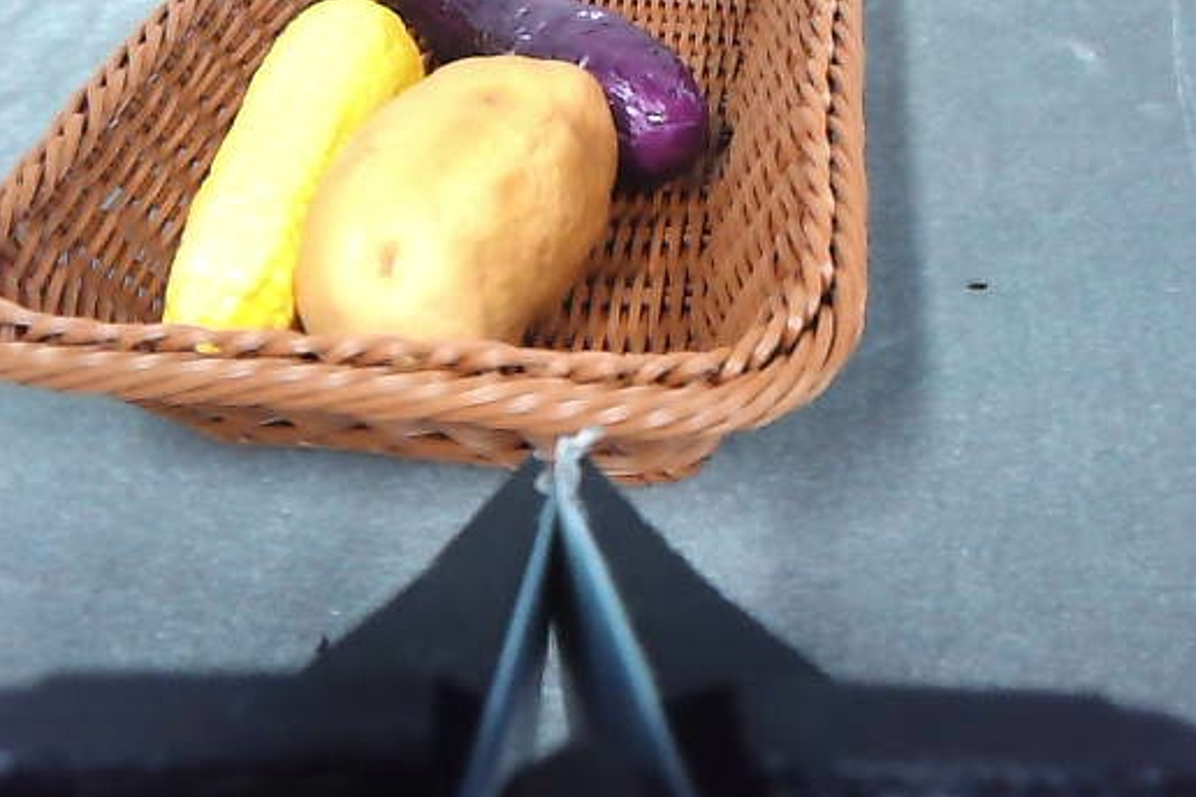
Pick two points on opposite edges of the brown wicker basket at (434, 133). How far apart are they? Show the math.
True size ≈ 19.1 cm
Opposite edges: (49, 133), (861, 133)
Size in pixels = 861 - 49 = 812 px
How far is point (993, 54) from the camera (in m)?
0.352
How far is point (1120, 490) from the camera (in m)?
0.230
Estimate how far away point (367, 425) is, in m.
0.214
